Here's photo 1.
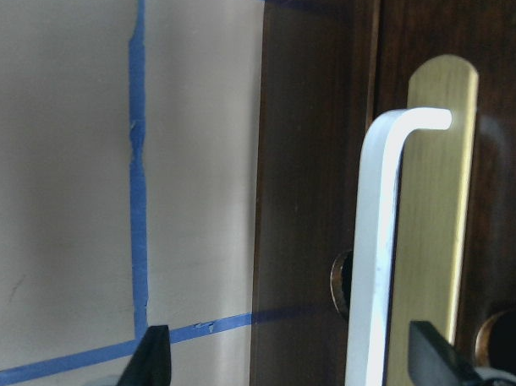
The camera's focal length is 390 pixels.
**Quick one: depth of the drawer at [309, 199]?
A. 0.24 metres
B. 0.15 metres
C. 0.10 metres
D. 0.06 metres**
A

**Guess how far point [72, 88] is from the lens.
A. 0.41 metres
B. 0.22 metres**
B

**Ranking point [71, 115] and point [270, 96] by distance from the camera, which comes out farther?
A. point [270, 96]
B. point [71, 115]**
A

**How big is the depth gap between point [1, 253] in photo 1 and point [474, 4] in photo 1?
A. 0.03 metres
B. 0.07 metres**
B

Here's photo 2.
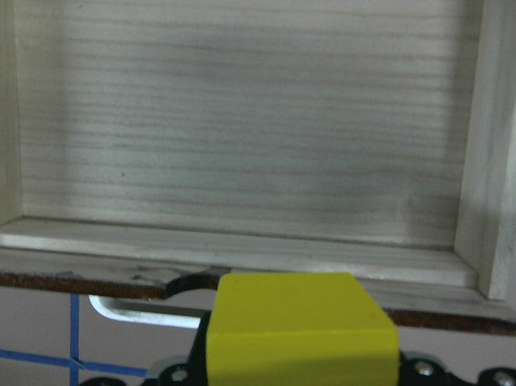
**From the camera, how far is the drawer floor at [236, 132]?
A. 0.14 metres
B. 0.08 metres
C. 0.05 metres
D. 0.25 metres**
D

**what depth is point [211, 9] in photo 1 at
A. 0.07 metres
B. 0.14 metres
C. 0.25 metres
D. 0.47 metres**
C

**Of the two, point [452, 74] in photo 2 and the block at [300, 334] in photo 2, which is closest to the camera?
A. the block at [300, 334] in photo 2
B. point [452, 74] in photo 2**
A

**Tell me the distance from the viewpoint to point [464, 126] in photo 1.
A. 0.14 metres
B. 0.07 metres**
A

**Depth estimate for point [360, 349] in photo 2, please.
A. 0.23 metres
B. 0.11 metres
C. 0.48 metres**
B

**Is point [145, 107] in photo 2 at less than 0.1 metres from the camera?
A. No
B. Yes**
A

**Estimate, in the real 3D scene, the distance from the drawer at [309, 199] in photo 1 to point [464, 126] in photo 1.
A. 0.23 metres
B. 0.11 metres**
B

